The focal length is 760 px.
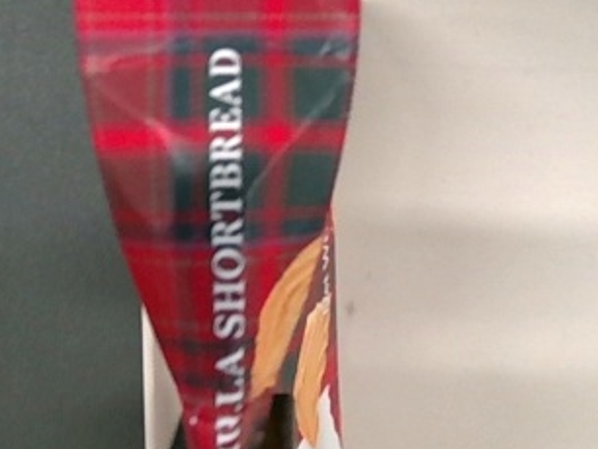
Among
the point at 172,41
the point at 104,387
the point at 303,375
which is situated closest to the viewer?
the point at 172,41

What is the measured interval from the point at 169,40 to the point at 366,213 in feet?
0.547

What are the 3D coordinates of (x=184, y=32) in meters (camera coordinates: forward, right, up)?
(0.095, -0.015, 0.025)

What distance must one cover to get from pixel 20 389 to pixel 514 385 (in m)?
0.168

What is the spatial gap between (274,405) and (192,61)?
71mm

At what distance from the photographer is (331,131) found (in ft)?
0.340

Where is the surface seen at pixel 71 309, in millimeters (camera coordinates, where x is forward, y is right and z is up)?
(245, -73, -27)

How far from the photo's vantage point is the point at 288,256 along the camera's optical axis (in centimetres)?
10.7

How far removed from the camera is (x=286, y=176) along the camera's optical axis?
0.103 meters

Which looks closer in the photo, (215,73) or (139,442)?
(215,73)

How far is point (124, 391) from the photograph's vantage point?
0.250 meters

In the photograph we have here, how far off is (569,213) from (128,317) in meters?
0.156

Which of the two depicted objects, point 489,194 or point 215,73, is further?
point 489,194

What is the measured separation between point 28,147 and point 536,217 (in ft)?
0.566

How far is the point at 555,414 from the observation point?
27.4cm

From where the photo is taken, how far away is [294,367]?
13.8 cm

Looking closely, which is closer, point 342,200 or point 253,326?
point 253,326

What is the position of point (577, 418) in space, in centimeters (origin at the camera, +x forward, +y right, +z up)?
(27.5, 9.9, -6.9)

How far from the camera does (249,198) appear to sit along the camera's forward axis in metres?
0.102

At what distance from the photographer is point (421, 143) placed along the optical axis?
0.844 feet

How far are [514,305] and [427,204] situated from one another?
4.8 cm

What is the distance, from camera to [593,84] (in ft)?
0.870

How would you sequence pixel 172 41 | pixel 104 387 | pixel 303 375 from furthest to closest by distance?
pixel 104 387 > pixel 303 375 > pixel 172 41
